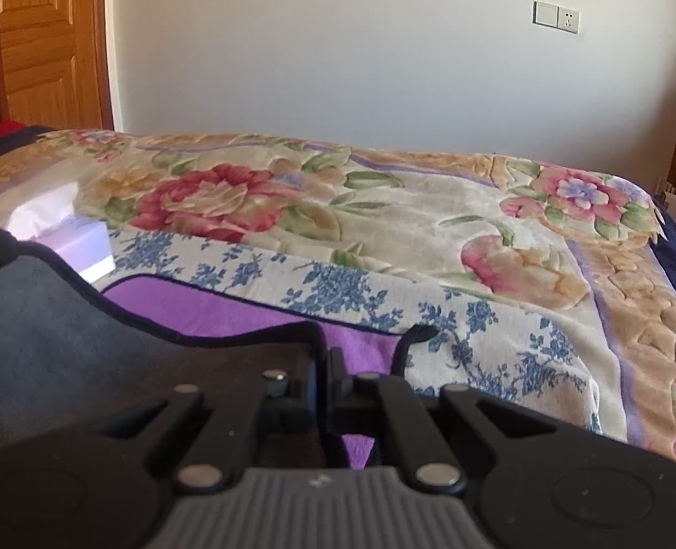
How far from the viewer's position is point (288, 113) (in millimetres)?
1510

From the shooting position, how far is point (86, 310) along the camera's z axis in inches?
7.63

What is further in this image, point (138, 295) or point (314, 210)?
point (314, 210)

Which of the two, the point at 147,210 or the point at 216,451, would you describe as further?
the point at 147,210

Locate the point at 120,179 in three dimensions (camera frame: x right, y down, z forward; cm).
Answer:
(-40.4, -17.5, 66.2)

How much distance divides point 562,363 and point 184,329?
0.303 m

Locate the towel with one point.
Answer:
(61,368)

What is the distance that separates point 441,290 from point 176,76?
1.669 m

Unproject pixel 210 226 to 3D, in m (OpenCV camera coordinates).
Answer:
(-0.164, -0.062, 0.501)

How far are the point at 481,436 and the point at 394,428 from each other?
1.6 centimetres

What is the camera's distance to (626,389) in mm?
284

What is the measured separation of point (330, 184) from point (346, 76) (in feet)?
3.074

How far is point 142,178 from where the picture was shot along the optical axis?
67.4 centimetres

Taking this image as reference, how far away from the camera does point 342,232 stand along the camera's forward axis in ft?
1.694

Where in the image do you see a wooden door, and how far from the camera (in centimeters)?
(39, 12), 103.3 centimeters

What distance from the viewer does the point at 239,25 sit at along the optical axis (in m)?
1.354

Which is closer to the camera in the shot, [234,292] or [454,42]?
[234,292]

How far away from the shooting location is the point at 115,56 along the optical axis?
152.5 centimetres

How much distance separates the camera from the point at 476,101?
1.296m
